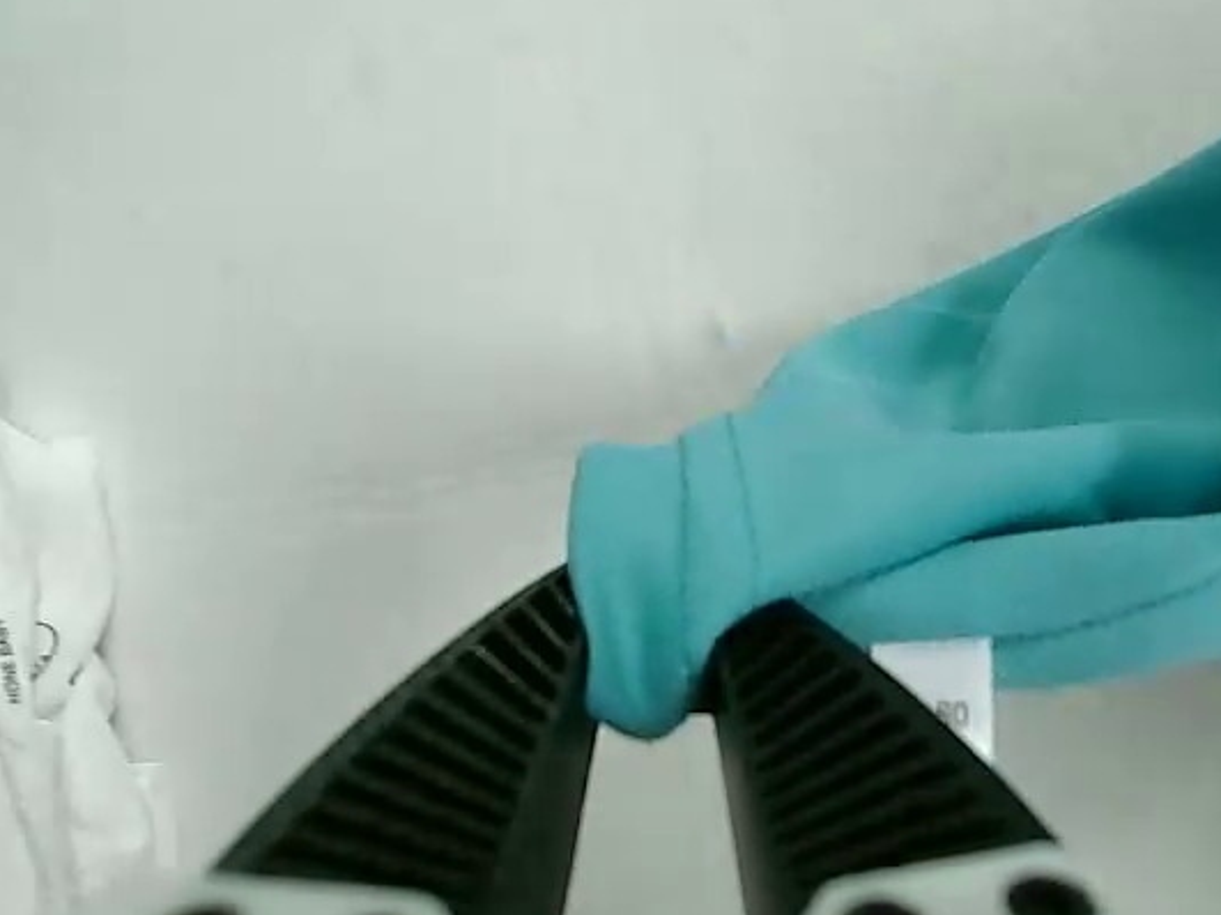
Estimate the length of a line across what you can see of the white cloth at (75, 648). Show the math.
Real size ≈ 15.2 cm
Edge pixels: (75, 442), (75, 902)
Apparent size = 902 - 442 = 460 px
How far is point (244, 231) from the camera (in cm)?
36.9
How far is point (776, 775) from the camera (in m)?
0.095
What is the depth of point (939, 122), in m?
0.303
